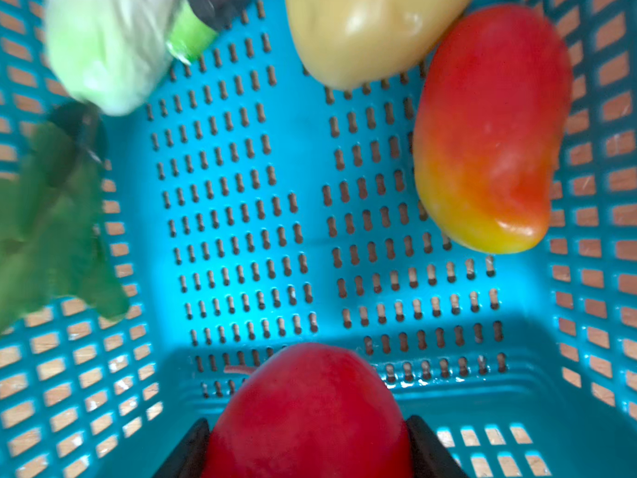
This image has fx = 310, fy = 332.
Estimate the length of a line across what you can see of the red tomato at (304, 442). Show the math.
True span ≈ 5.3 cm
Opposite edges: (209, 442), (409, 442)
Span in pixels = 409 - 209 = 200 px
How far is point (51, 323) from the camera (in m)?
0.130
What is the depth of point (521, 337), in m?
0.150
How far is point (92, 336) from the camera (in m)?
0.145
